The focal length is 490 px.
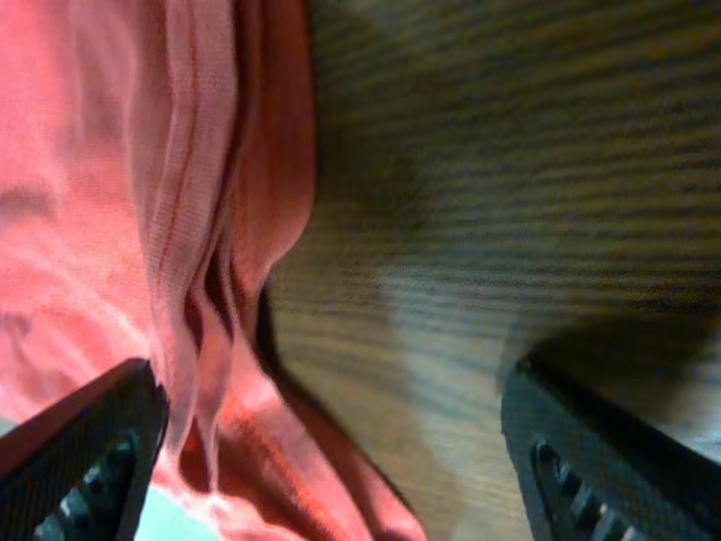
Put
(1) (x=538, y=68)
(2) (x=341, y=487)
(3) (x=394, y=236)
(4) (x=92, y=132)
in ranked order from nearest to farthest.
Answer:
(1) (x=538, y=68) < (3) (x=394, y=236) < (4) (x=92, y=132) < (2) (x=341, y=487)

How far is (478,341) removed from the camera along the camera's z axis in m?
0.096

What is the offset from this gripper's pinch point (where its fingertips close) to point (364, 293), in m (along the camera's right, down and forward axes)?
(0.006, -0.030, 0.010)

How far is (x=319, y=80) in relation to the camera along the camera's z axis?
0.280 feet

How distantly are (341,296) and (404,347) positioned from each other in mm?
18

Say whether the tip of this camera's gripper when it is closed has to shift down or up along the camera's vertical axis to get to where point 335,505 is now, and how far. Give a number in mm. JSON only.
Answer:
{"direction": "down", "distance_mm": 34}

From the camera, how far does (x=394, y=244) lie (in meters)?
0.095

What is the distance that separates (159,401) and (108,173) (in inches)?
2.38

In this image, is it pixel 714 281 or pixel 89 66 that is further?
pixel 89 66

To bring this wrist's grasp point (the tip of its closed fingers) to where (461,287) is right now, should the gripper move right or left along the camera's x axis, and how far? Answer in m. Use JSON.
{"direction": "right", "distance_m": 0.024}

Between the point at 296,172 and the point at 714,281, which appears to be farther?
the point at 296,172

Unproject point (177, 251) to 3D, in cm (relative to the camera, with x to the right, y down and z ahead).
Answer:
(-4.2, -0.4, 11.0)

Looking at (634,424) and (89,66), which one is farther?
(89,66)

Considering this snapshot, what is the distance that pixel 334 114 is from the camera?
87mm

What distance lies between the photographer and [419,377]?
109 mm

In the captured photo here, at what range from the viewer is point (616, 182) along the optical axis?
0.071 meters

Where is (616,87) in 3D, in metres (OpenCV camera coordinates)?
(0.033, -0.024, 0.065)

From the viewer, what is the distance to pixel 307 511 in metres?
0.145

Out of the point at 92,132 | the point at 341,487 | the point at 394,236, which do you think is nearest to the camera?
the point at 394,236

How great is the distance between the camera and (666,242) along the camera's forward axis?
0.072 metres

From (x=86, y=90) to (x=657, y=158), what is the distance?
0.388 ft

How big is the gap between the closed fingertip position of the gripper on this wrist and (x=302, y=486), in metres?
0.057

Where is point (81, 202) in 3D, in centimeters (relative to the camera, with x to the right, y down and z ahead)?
(-7.6, -1.9, 12.8)

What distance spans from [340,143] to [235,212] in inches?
1.17

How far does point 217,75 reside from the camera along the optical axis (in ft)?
0.292

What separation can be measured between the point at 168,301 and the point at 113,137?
0.137ft
